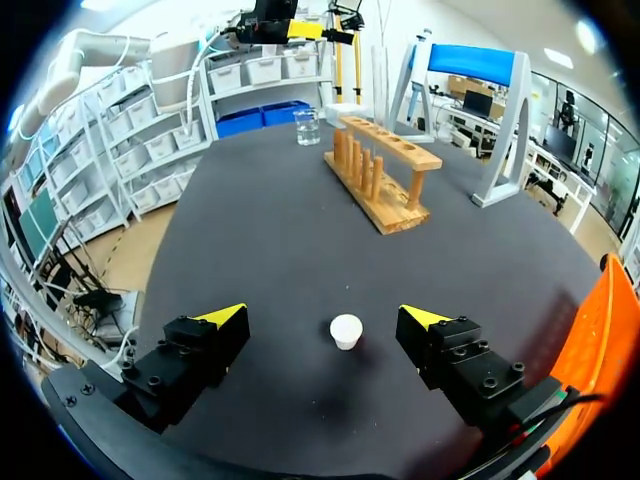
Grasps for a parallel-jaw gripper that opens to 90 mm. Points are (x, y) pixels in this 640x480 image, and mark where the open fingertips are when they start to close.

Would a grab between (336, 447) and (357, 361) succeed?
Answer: No

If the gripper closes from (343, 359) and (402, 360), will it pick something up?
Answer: No

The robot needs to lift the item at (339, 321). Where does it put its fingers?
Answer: [[317, 335], [374, 338]]

